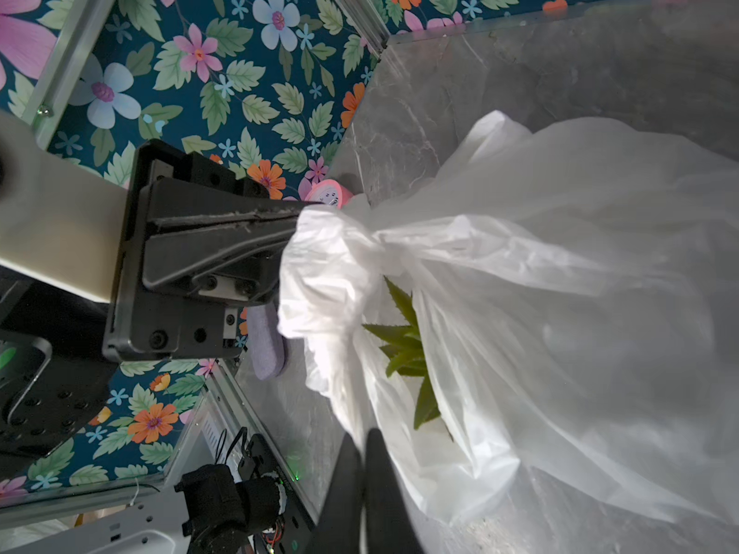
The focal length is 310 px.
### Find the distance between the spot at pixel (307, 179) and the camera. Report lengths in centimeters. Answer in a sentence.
The camera is separated from the spot at pixel (307, 179) by 68.4 centimeters.

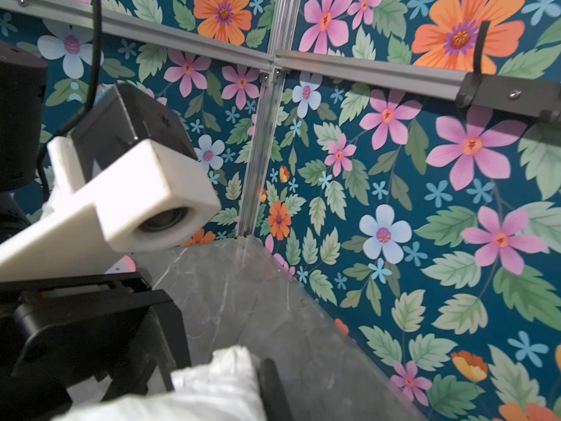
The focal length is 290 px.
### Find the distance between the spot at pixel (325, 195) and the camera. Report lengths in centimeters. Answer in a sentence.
The camera is separated from the spot at pixel (325, 195) by 55.5 centimeters.

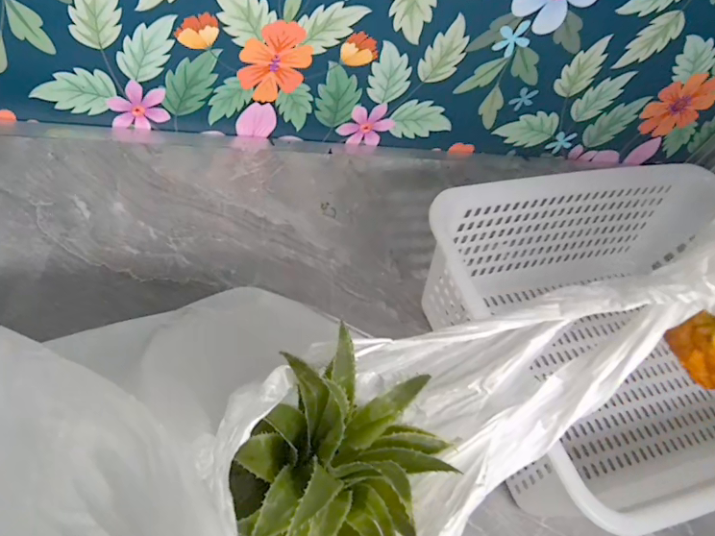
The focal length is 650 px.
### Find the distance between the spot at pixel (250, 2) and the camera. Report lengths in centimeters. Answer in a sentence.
The camera is separated from the spot at pixel (250, 2) by 56.2 centimeters.

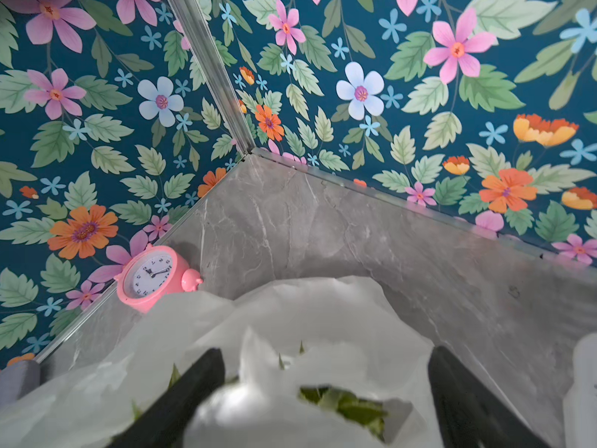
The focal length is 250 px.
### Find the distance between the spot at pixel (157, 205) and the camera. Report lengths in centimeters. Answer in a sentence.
The camera is separated from the spot at pixel (157, 205) by 60.1 centimeters.

